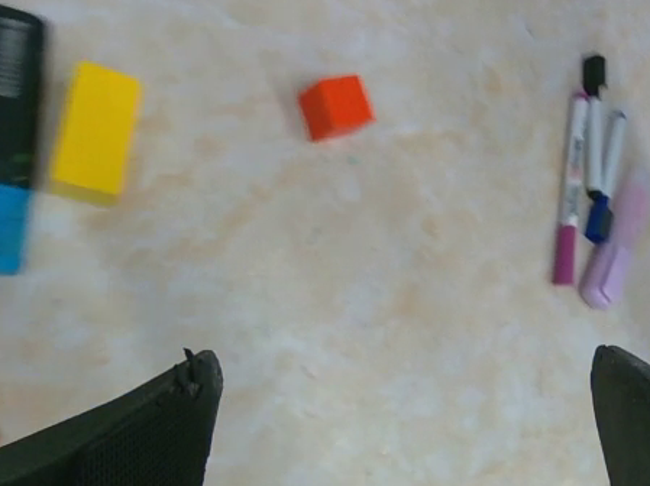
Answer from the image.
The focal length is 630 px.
Give the horizontal offset in the image from the fingertips to the pink highlighter at x=601, y=281.
Answer:
Right by 12.7 cm.
Please report the left/right offset of the small cube at x=333, y=100 from the gripper.
Answer:
Left by 3.7 cm.
How far across, left or right, is the yellow block at x=103, y=96 from the jaws?
Answer:
Left by 12.1 cm.
tcp to the small cube at x=333, y=100 along the approach axis, how far
Answer:
18.1 cm.
How far does the camera sit from the yellow block at x=103, y=96?
Answer:
24.5 cm.
If we only count the gripper's forward direction, how far is the pink highlighter at x=601, y=281 from the fingertips?
Answer:
18.6 cm.
